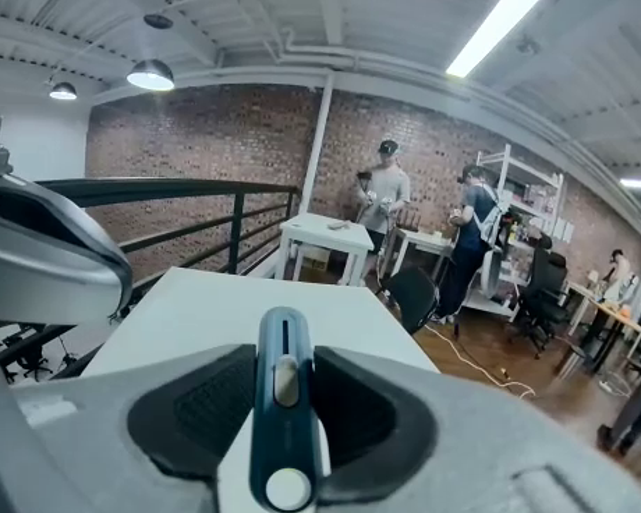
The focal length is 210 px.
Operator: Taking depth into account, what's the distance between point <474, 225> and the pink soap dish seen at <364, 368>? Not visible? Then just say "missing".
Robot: missing
Operator: So how far is point <461, 110> from point <262, 177>?
Robot: around 287 cm
Operator: Locate a white table and estimate the distance from the camera (cm). Not visible? Then just say "missing".
Robot: <257, 308>, 45 cm
